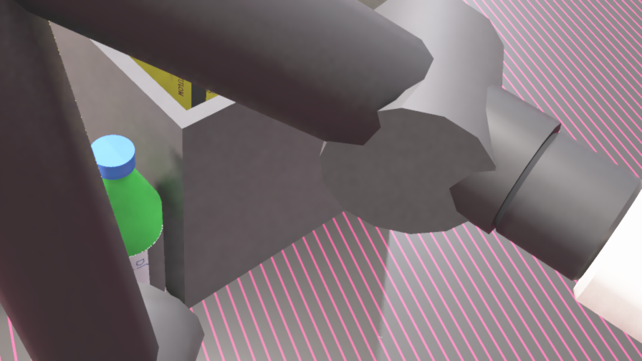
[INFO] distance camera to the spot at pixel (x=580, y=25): 106.9 cm
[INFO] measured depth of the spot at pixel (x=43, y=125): 35.1 cm
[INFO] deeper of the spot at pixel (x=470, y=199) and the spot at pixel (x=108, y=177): the spot at pixel (x=108, y=177)
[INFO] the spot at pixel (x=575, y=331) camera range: 74.7 cm
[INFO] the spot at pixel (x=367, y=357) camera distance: 70.5 cm
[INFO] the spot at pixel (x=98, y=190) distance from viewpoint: 40.6 cm
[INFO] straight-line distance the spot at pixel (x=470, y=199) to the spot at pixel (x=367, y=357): 31.1 cm
